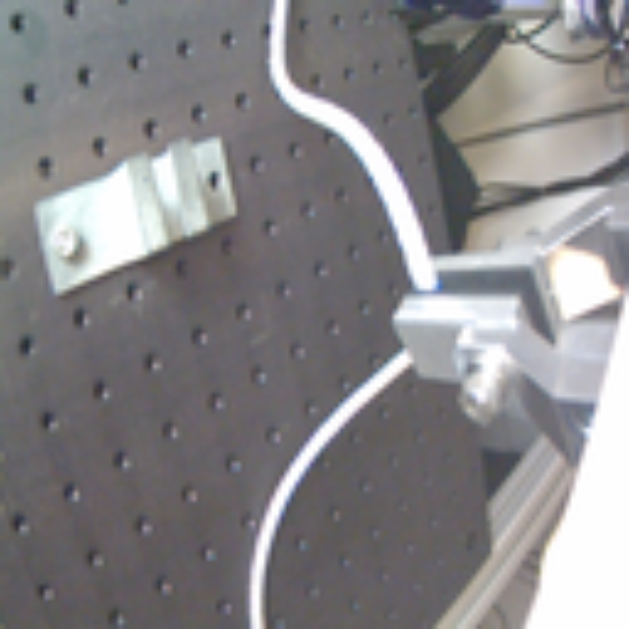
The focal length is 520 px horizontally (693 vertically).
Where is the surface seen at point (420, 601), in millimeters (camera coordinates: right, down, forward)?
(73, 143, 328)

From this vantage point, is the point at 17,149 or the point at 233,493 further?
the point at 233,493

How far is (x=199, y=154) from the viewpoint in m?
0.231

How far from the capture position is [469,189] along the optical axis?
3.072 ft

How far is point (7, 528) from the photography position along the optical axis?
0.601 feet

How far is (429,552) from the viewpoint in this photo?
33.2cm

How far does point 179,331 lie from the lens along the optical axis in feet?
0.751

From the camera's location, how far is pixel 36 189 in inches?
7.52

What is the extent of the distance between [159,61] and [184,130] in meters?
0.027

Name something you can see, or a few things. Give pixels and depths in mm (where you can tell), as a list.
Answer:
- fixture (135, 208): 193 mm
- cable (385, 179)

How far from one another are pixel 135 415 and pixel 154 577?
0.058 m

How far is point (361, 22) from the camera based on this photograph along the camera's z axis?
0.292m

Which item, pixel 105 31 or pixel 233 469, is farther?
pixel 233 469

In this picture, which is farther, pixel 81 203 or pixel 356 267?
pixel 356 267

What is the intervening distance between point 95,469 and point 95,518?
0.016 m

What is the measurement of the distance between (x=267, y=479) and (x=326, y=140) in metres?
0.140

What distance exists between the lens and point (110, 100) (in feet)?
0.684

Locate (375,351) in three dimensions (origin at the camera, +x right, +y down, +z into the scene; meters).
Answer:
(0.037, 0.014, 0.299)
